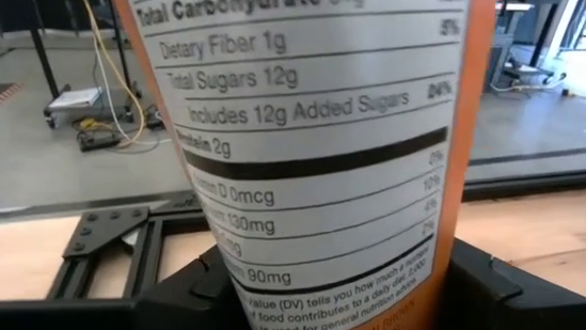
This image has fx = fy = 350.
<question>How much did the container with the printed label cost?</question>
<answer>Can't tell from the photo</answer>
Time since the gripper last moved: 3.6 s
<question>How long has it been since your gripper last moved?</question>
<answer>3.6 s</answer>
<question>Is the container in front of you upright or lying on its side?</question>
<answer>Roughly upright, tilted slightly</answer>
<question>Are the camera and the spot at pixel (x=47, y=207) separated by more than 1 metre?</question>
<answer>yes</answer>
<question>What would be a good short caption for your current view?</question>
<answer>Close-up of a food container's nutrition label</answer>
